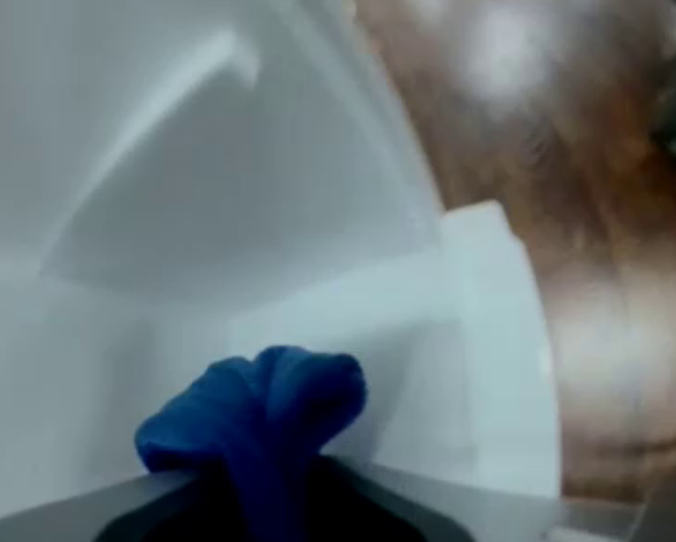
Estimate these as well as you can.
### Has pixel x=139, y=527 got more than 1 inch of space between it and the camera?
Yes.

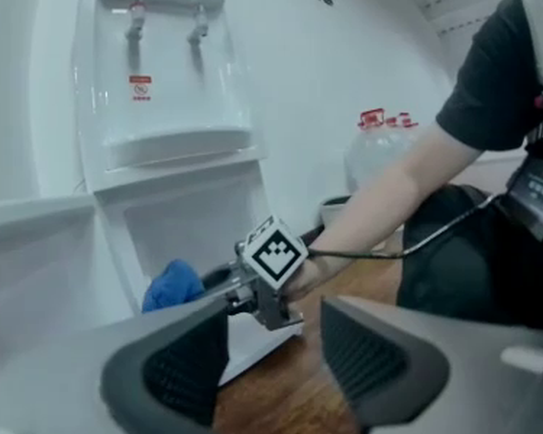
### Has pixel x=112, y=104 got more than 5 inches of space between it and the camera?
Yes.

